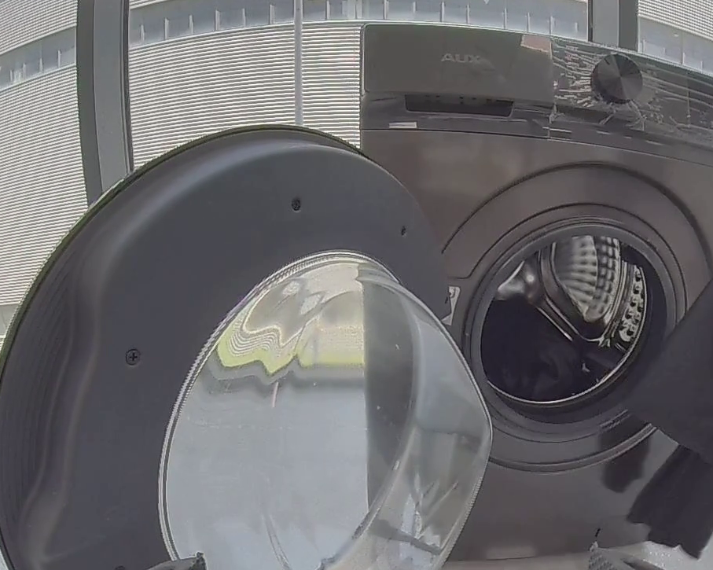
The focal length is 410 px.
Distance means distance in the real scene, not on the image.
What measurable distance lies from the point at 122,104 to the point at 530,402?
135.8 cm

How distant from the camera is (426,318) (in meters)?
0.341

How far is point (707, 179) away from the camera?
1.386 ft

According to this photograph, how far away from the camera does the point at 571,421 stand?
0.545m

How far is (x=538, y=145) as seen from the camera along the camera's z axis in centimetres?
43.8

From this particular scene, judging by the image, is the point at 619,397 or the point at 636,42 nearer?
the point at 619,397

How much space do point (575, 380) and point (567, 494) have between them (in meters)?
0.193

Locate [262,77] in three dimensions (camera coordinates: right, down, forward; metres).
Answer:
(-0.279, -0.615, 1.155)

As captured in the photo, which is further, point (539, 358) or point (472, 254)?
point (539, 358)

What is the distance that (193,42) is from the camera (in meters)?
1.131

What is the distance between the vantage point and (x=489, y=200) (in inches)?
18.42

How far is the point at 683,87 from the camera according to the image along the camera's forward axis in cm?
39.9

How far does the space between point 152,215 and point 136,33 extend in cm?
135.5

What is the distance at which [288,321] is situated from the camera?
258 millimetres

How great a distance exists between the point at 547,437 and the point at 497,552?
0.864 feet

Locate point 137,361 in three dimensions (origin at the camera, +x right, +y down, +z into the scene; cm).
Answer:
(-10.5, 3.3, 18.1)

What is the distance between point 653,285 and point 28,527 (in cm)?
68.0

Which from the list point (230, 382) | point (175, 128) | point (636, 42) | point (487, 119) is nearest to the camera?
point (230, 382)

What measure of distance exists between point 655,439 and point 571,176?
0.445 meters

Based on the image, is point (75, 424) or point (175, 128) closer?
point (75, 424)

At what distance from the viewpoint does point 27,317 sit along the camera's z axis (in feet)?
0.503

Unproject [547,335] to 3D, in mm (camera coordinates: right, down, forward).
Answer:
(317, 77, 633)

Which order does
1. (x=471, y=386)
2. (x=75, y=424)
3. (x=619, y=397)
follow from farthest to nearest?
1. (x=619, y=397)
2. (x=471, y=386)
3. (x=75, y=424)
